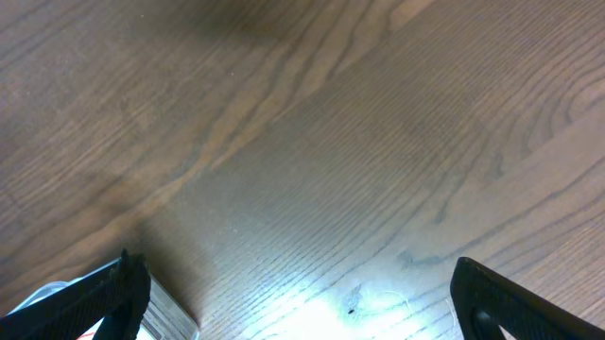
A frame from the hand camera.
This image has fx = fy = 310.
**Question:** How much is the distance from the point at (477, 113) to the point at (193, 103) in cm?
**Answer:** 27.8 centimeters

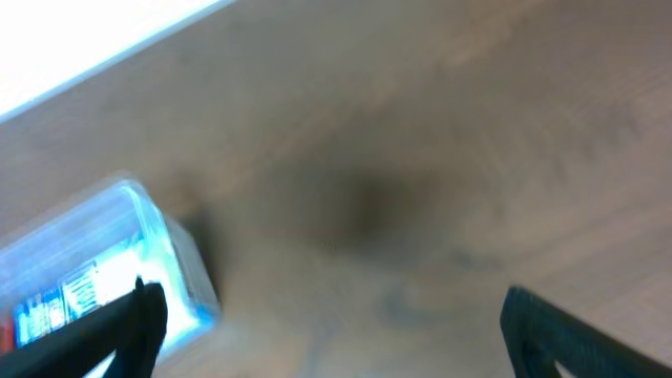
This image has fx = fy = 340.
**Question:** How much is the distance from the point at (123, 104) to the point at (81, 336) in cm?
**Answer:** 51.3 centimeters

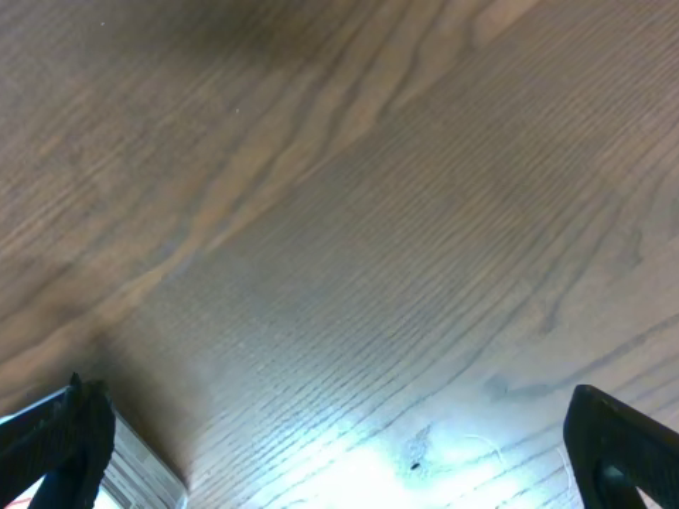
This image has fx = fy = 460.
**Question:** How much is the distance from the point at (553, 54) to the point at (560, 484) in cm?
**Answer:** 28.7 centimeters

